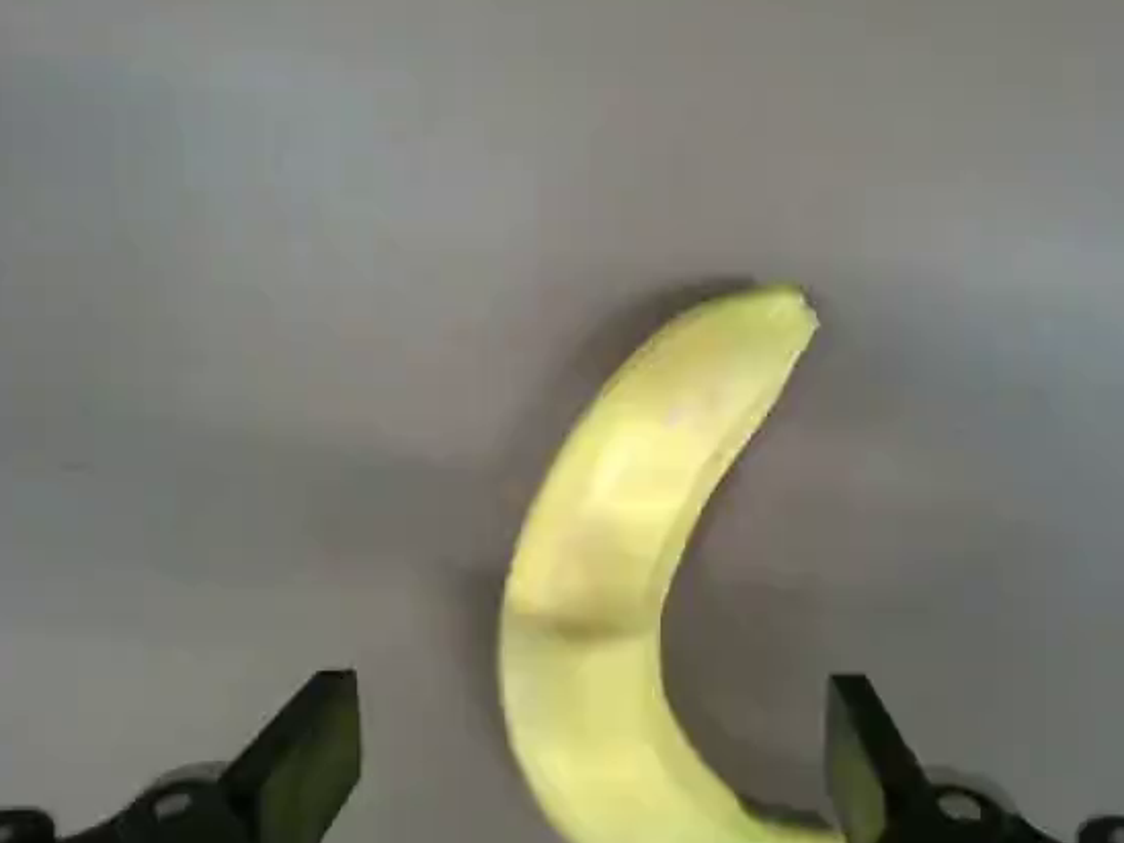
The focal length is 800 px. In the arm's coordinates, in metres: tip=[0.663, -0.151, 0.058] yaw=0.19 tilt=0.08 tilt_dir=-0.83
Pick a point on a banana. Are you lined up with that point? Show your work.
Banana: at (593, 622)
Going straight down, the gripper lands at: (601, 608)
Offset right in the image ~ -0.002 m
Offset up in the image ~ -0.004 m
Image right, in the arm's axes = (cos(yaw), sin(yaw)) = (cos(0.19), sin(0.19)) = (0.982, 0.189)
Image up, in the arm's axes = (-sin(yaw), cos(yaw)) = (-0.189, 0.982)
Move = offset right * image right + offset up * image up = -0.002 * (0.982, 0.189) + (-0.004) * (-0.189, 0.982) = (-0.001, -0.004) m
New position = tip + move = (0.663, -0.151) + (-0.001, -0.004) = (0.662, -0.155) m
Distance to move = sqrt((-0.001)**2 + (-0.004)**2) = 0.004 m
Lined up (within 0.02 m)? 0.004 < 0.02, so yes
